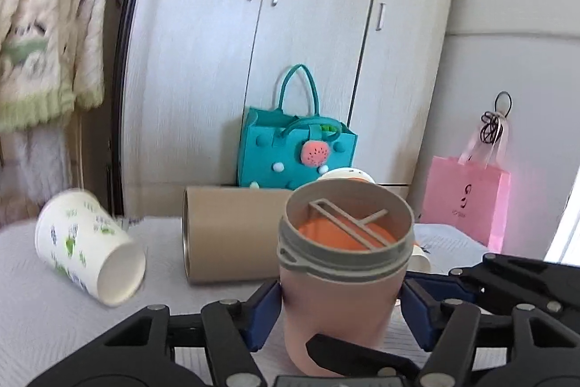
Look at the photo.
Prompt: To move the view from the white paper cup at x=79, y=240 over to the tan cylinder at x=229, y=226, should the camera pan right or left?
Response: right

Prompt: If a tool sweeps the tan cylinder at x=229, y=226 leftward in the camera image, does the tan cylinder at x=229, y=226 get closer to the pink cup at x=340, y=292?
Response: no

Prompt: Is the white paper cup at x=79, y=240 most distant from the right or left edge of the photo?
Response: right

